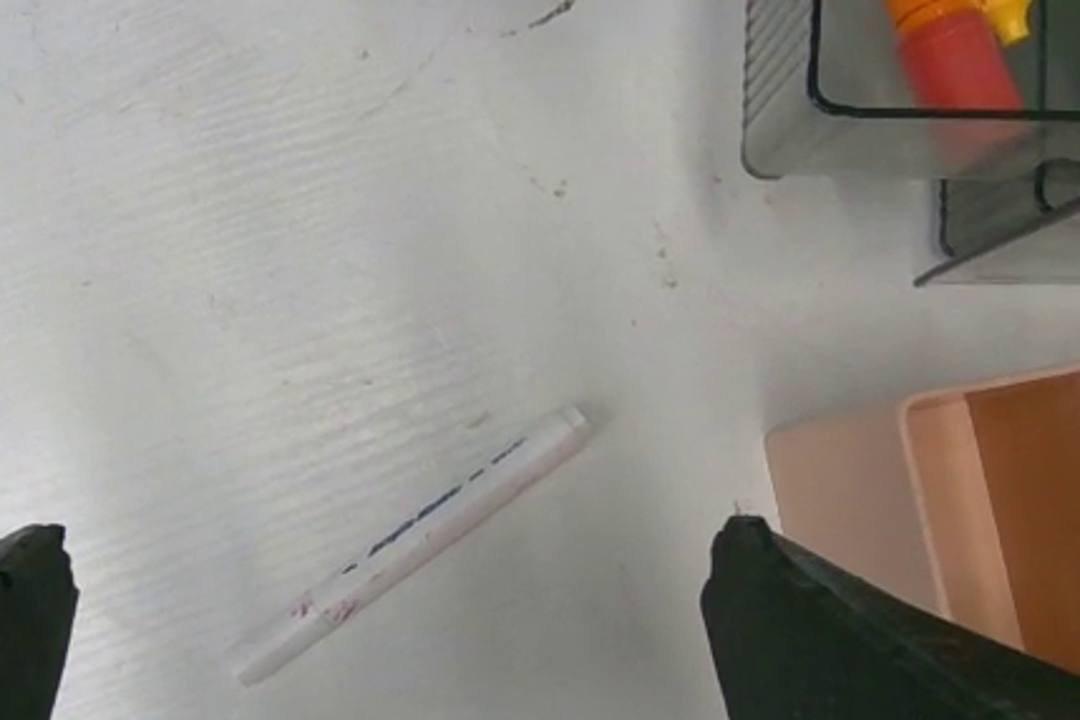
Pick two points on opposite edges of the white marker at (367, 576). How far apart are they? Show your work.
True size ≈ 12.3 cm
Endpoints: (235, 674), (582, 419)
Apparent size = √((582 - 235)² + (674 - 419)²) = 431 px
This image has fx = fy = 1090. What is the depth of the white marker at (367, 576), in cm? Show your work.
Distance from the camera = focal length × true size / apparent size = 1090 × 12.3 / 431 = 31.1 cm
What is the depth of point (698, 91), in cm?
32.8
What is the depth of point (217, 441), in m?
0.319
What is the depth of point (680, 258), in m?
0.324
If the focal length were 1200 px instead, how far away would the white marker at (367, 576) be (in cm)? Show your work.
Distance from the camera = focal length × true size / apparent size = 1200 × 12.3 / 431 = 34.2 cm
